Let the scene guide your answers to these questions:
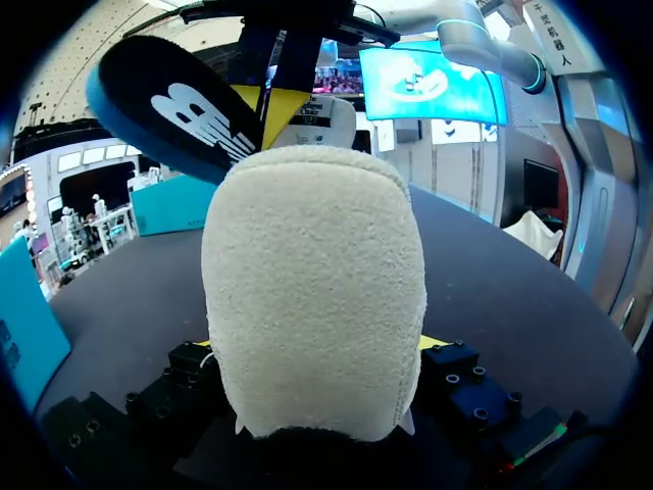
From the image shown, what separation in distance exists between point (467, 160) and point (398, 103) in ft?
9.122

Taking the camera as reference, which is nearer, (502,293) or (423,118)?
(502,293)

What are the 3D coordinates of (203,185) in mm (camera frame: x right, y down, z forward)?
(-279, -150, 426)

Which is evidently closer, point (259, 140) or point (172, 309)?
point (259, 140)

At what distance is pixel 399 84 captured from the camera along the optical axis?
3.708 feet

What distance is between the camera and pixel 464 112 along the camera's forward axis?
0.971 meters

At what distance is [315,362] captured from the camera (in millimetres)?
41

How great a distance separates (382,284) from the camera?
0.146 feet

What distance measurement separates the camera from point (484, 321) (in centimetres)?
14.1

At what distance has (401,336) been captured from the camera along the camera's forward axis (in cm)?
4.6

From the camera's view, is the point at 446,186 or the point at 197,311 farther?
the point at 446,186

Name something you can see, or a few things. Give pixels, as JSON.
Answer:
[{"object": "insole", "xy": [173, 96]}]

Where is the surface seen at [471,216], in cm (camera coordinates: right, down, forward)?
(34.7, -7.8, 41.9)

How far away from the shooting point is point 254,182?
4.3cm

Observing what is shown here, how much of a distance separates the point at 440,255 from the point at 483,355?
170 mm

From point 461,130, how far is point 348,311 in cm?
440.0

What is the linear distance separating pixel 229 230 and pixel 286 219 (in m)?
0.013

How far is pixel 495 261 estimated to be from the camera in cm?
22.8
